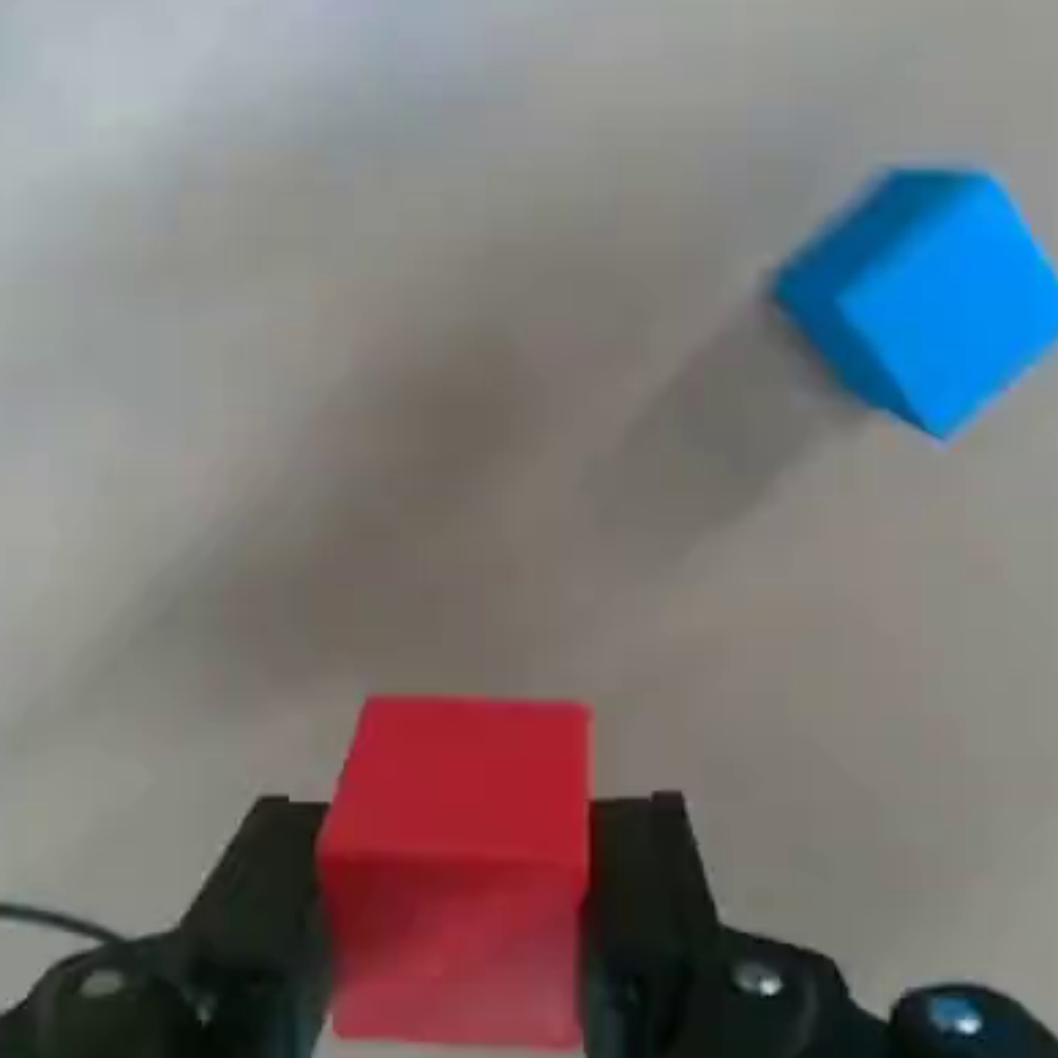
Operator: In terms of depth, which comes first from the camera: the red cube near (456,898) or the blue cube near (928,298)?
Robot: red cube
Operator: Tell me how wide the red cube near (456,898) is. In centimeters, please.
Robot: 3.0
